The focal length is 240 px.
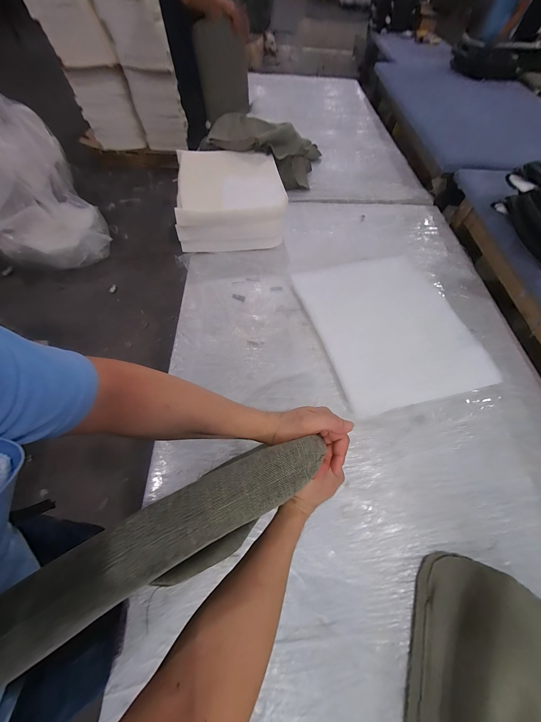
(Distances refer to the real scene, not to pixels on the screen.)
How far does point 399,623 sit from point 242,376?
0.648 meters

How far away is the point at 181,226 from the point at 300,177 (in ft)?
2.438

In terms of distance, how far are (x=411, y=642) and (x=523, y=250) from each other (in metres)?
1.225

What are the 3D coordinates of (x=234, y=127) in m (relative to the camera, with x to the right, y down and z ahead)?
(-0.160, -1.044, 1.058)

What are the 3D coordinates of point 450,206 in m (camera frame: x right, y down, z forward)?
(1.263, -1.084, 1.663)

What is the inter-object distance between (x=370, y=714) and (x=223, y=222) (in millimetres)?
1298

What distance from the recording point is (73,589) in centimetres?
20.9

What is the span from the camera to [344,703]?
43.3 cm

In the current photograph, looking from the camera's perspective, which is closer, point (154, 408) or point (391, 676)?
point (154, 408)

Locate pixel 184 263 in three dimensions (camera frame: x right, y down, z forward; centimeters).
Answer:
(-35.5, -40.1, 97.5)

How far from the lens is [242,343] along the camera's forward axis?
0.780m

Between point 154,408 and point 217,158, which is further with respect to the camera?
point 217,158

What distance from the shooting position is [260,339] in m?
0.793

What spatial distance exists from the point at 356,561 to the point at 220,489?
486 mm

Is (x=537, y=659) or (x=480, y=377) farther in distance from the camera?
(x=480, y=377)

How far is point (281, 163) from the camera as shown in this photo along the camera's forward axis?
44.01 inches

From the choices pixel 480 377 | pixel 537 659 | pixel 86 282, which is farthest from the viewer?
pixel 86 282

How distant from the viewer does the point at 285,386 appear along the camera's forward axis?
2.363 ft

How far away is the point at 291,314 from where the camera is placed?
33.60 inches

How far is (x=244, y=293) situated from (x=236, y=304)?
0.064 meters

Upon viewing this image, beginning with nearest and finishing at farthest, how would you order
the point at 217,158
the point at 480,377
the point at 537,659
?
the point at 537,659 < the point at 480,377 < the point at 217,158

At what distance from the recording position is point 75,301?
5.524ft

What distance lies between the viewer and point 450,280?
0.951m
